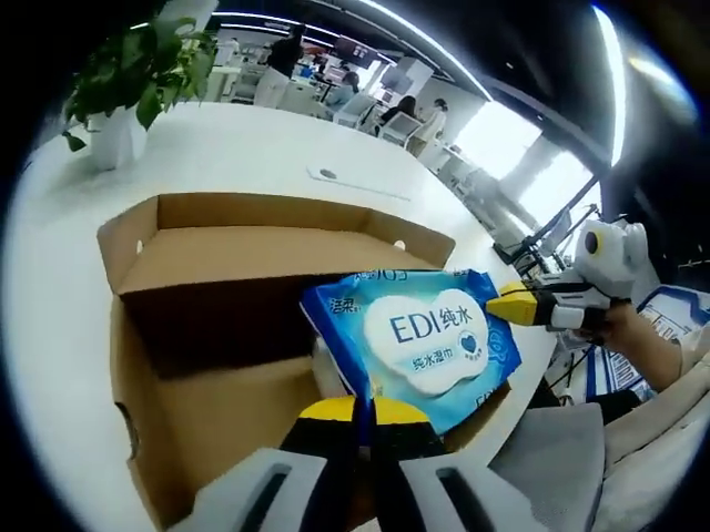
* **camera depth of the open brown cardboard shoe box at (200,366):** 15 cm
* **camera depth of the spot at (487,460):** 22 cm
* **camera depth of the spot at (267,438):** 15 cm
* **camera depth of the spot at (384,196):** 52 cm
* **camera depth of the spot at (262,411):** 16 cm
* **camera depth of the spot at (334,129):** 76 cm
